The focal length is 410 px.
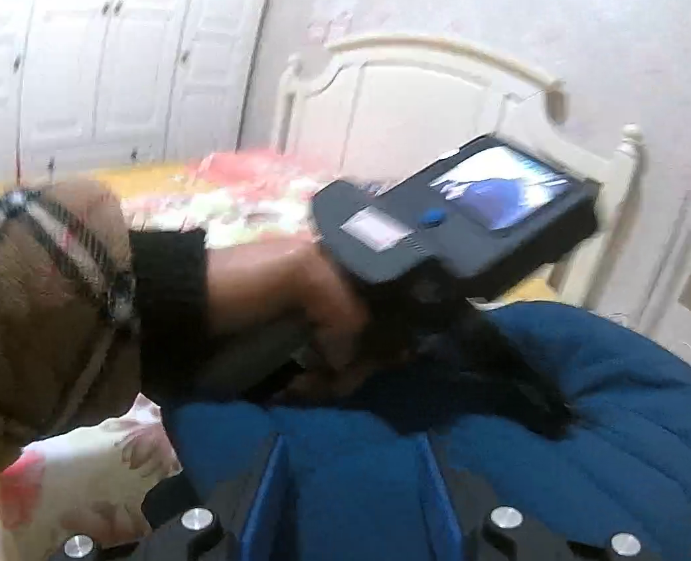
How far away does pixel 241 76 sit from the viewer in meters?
2.10

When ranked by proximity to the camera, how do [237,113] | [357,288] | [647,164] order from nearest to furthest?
[357,288]
[647,164]
[237,113]

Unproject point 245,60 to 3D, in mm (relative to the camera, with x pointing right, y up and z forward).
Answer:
(-566, 1282, 2067)

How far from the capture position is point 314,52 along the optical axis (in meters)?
1.75

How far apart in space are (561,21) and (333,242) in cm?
133.5

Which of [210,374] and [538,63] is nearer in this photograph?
[210,374]

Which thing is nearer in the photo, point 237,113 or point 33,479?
point 33,479

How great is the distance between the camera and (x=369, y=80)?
1504mm

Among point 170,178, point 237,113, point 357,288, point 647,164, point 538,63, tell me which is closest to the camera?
point 357,288

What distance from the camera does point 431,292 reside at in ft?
0.52

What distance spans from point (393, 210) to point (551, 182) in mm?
78

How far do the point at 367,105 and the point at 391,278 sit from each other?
156.1 centimetres

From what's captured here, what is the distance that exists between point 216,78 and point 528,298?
1.96 metres

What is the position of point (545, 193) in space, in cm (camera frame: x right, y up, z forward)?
(9.0, 4.3, 17.0)

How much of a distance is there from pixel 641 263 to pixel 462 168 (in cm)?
108.3

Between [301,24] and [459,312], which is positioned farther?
[301,24]

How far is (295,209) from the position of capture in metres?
0.57

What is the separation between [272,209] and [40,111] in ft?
6.07

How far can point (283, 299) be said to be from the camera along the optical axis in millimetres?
169

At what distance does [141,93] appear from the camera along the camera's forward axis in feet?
5.89

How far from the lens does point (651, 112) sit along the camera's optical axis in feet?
2.80

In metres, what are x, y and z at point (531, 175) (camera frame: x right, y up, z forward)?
(0.090, 0.054, 0.183)

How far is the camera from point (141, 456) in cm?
21.2
